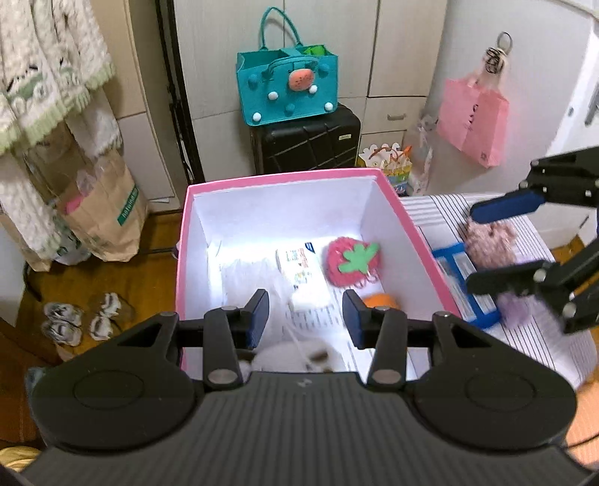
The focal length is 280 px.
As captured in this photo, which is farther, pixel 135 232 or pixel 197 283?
pixel 135 232

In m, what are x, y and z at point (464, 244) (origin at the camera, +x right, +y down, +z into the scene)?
(0.231, 0.019, 0.350)

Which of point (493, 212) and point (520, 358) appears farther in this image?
point (493, 212)

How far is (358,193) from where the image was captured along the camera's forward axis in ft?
1.01

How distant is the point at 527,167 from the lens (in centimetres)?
69.6

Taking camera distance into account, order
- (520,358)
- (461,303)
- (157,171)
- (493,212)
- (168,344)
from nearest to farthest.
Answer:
(520,358) < (168,344) < (493,212) < (461,303) < (157,171)

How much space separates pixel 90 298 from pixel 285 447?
4.299 feet

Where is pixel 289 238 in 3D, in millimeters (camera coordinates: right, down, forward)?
(-16, 9, 348)

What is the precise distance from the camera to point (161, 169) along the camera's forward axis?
1.09 m

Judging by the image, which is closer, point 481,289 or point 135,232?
point 481,289

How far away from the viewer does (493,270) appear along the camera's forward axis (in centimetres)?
13.1

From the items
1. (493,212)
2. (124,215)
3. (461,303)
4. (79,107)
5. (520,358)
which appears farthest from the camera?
(124,215)

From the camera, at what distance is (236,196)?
281 mm

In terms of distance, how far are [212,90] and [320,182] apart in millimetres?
753

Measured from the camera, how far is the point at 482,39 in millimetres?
701

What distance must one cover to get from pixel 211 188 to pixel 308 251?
0.428 feet

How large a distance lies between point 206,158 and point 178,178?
304mm

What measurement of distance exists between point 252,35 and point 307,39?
191 mm

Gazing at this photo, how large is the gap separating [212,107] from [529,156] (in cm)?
110.2

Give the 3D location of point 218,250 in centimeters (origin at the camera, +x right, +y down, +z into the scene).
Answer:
(-10.3, 2.4, 33.2)

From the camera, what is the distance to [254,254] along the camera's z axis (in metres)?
0.34

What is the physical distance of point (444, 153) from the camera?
43.36 inches

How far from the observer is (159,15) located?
71.2cm
